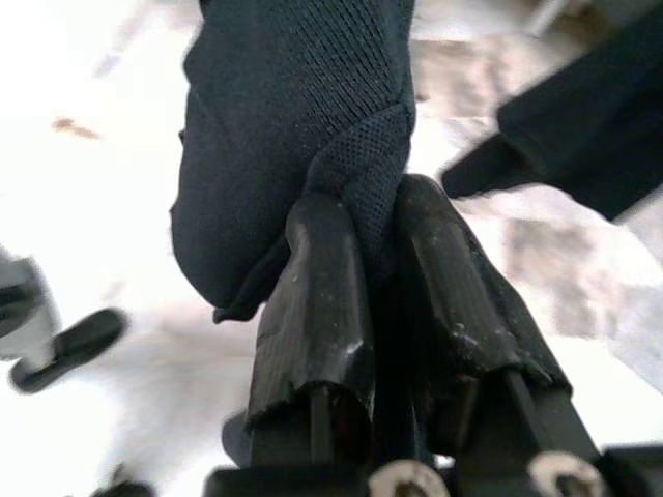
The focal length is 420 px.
### What's the depth of the surface at x=580, y=276 in this frame in centimeters? Reply in plain English.
Along the camera's viewing axis, the surface at x=580, y=276 is 101.3 cm out.

### Tell me if the surface at x=144, y=272 is farther away than the surface at x=13, y=285.
Yes.

### Guess how far the surface at x=457, y=215 is from the lens. Measure in centimeters. Reply in plain English.
Along the camera's viewing axis, the surface at x=457, y=215 is 7.3 cm out.

### please estimate depth for the surface at x=188, y=439
Measure in centimeters. Reply in plain English.
Relative to the camera, the surface at x=188, y=439 sits at a depth of 69.2 cm.

### Check which of the surface at x=34, y=318 and the surface at x=521, y=216 is farther from the camera. Reply in plain English.
Out of the surface at x=34, y=318 and the surface at x=521, y=216, the one further from the camera is the surface at x=521, y=216.

### Tell me how far it is between the surface at x=188, y=439 and the surface at x=580, y=276. Measure in centimeters. Reply in plain English.
The distance of the surface at x=188, y=439 from the surface at x=580, y=276 is about 93.3 cm.

### I'd like to know the distance between the surface at x=521, y=216 and the surface at x=457, y=215. Measure in centimeters. Reply in plain English.
As the crow flies, the surface at x=521, y=216 to the surface at x=457, y=215 is 108.6 cm.

